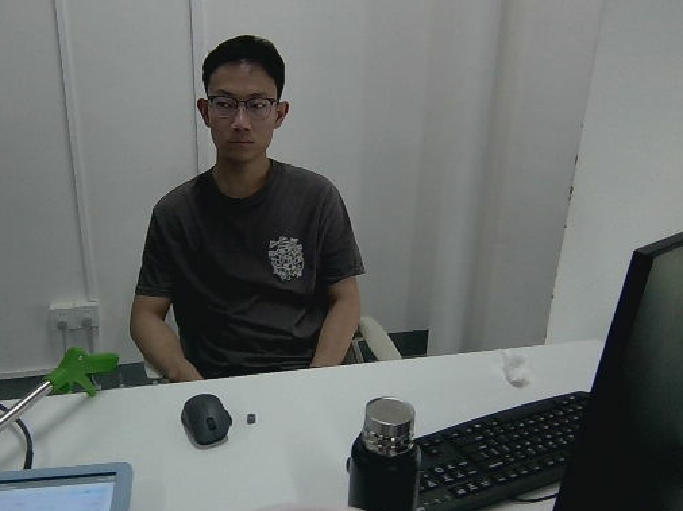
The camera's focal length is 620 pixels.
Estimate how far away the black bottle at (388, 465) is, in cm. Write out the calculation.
Real size ≈ 6.8 cm
Opposite edges: (348, 465), (419, 465)
Apparent size = 419 − 348 = 71 px
Distance from the camera = focal length × real size / apparent size = 620 × 6.8 / 71 = 59.4 cm
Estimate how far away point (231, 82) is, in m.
1.303
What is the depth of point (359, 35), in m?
2.142
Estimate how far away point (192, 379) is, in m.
1.257
